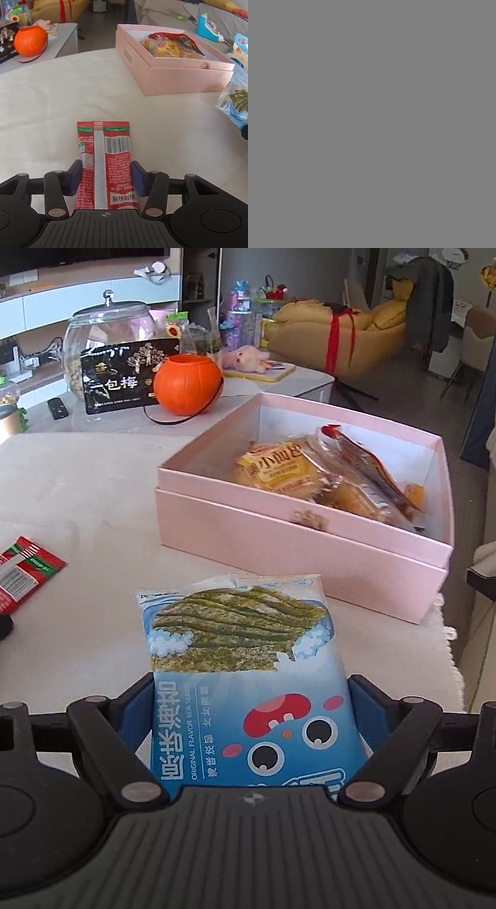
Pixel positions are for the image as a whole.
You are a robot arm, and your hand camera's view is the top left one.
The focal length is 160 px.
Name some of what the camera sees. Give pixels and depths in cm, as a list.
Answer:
- pink box (170, 72): 23.3 cm
- beige table (28, 111): 20.6 cm
- seaweed bag (239, 103): 16.1 cm
- red snack packet (104, 147): 16.4 cm

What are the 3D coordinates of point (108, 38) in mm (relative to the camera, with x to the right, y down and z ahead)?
(-173, -1102, 1909)

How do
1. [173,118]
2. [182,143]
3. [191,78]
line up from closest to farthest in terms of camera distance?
[182,143], [173,118], [191,78]

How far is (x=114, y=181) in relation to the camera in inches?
5.43

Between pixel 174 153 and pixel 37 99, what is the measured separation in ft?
0.682

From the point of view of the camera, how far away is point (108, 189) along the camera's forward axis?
0.132 meters

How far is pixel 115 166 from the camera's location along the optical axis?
149mm

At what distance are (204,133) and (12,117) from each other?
0.274 m

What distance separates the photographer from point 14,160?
153mm

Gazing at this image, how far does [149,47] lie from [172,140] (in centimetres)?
24.2

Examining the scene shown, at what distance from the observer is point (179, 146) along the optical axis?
0.193 meters

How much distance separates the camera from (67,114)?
0.211 metres

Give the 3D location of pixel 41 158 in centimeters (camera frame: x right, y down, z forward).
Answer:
(-9.0, 3.7, 16.1)

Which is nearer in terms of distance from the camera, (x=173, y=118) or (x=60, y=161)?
(x=60, y=161)

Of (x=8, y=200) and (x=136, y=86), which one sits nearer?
(x=8, y=200)

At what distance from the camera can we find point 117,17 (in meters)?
2.838

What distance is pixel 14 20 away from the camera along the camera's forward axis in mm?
510

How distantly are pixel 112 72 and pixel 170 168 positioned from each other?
0.201 meters
